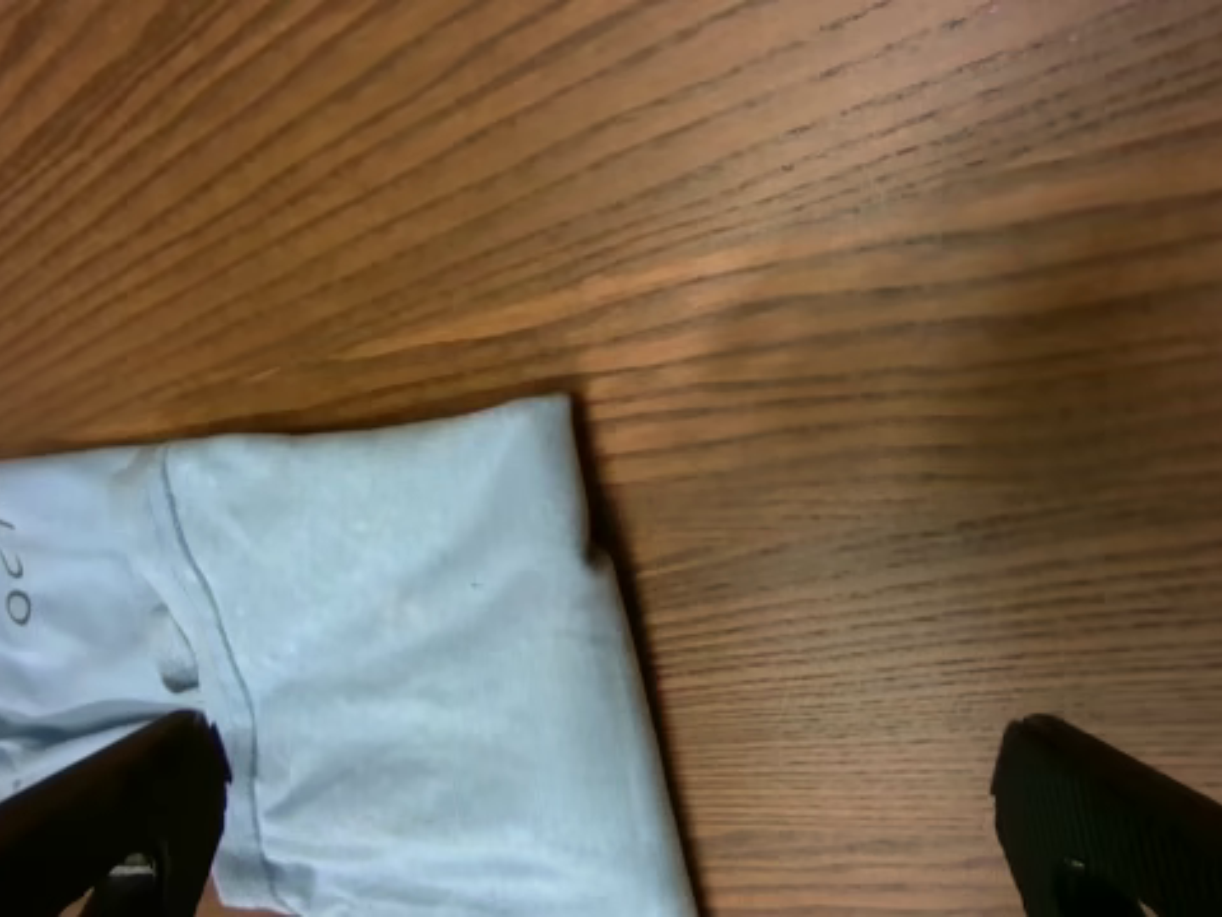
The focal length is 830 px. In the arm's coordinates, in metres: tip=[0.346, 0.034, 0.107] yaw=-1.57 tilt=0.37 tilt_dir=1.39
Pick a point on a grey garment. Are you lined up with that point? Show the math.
Grey garment: at (337, 587)
Where the gripper would land: (785, 440)
Gap right in the image: about -0.127 m
Gap up in the image: about -0.058 m
Image right, in the arm's axes = (cos(yaw), sin(yaw)) = (cos(-1.57), sin(-1.57)) = (0.001, -1.000)
Image up, in the arm's axes = (-sin(yaw), cos(yaw)) = (1.000, 0.001)
Move = gap right * image right + gap up * image up = -0.127 * (0.001, -1.000) + (-0.058) * (1.000, 0.001) = (-0.058, 0.127) m
Target = tip + move = (0.346, 0.034) + (-0.058, 0.127) = (0.288, 0.161) m
Distance to move = sqrt((-0.058)^2 + 0.127^2) = 0.140 m
Lined up (within 0.02 m)? 0.140 >= 0.02, so no
